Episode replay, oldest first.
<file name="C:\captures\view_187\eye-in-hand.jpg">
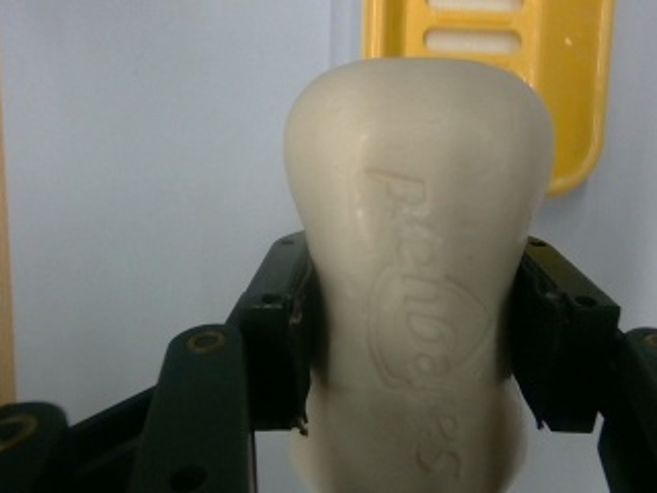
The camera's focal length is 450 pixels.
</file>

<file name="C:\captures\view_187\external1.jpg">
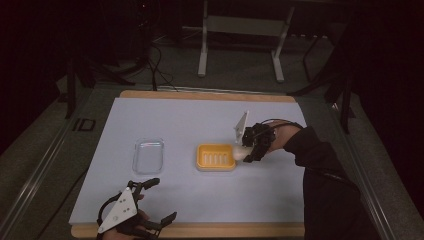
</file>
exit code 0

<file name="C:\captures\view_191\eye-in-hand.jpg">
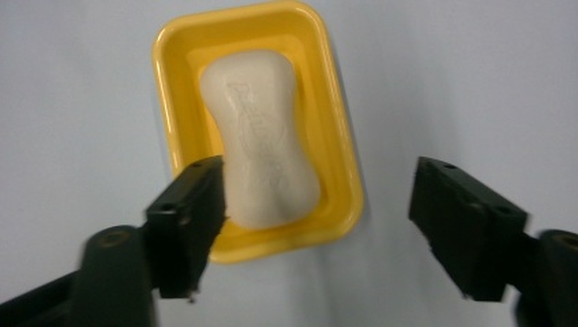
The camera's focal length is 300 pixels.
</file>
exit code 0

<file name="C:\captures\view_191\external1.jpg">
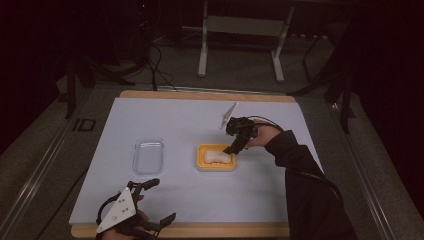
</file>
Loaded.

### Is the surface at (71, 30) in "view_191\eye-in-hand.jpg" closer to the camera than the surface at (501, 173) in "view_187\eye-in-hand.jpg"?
nope

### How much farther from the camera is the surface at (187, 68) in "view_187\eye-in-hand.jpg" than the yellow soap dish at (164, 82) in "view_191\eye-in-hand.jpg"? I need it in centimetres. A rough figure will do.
5

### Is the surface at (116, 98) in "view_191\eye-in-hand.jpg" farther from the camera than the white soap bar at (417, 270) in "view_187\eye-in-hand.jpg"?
yep

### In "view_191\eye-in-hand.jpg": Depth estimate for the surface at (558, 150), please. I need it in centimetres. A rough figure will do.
20

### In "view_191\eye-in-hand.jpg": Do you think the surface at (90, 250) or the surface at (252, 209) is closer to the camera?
surface at (90, 250)

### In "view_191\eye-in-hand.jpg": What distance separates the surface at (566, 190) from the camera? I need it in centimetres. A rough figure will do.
20

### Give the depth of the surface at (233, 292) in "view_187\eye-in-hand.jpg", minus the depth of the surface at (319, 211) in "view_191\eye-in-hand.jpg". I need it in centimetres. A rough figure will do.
5

